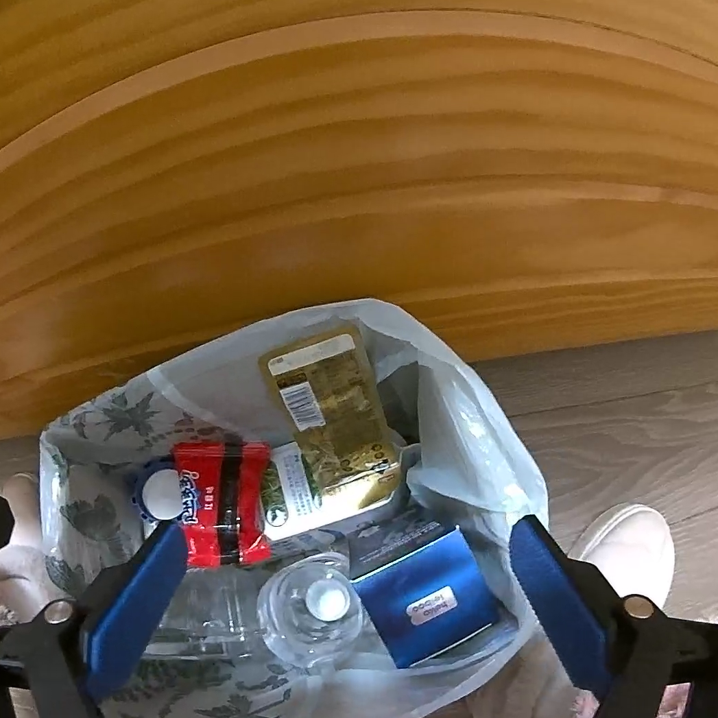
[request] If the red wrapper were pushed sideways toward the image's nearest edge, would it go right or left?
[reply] left
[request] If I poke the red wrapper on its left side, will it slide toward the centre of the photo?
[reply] yes
